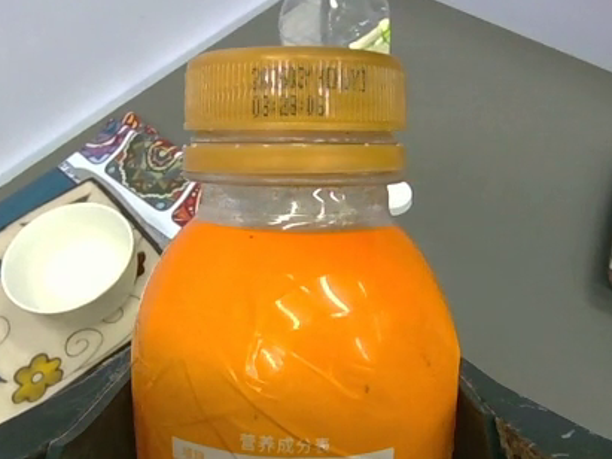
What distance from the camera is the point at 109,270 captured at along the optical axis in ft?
1.589

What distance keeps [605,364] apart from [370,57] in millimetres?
467

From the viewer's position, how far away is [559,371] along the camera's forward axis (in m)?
0.472

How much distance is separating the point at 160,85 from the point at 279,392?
2.361ft

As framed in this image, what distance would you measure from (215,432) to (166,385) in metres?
0.011

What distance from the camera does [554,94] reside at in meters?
0.676

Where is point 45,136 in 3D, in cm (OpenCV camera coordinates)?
(-31.9, -11.3, 70.9)

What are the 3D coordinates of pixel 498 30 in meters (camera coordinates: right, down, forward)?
(0.242, -0.249, 0.759)

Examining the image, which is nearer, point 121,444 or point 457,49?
point 121,444

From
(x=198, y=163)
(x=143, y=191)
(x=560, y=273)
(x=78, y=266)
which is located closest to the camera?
(x=198, y=163)

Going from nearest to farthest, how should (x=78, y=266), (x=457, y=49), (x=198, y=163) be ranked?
(x=198, y=163) < (x=78, y=266) < (x=457, y=49)

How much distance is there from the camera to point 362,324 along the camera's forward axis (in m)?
0.086

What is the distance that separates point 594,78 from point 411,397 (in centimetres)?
70.7

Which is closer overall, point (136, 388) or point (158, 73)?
point (136, 388)

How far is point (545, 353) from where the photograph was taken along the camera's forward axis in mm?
483

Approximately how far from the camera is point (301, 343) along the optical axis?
0.083 meters

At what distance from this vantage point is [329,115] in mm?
90

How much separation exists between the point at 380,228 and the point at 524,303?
0.457 metres

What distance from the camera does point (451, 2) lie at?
0.835 meters

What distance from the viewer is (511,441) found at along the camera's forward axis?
8.2 centimetres

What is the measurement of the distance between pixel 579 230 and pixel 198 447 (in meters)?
0.546

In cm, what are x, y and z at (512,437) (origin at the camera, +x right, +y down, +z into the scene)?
(3.0, 3.0, 8.2)

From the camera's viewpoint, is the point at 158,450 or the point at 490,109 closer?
the point at 158,450
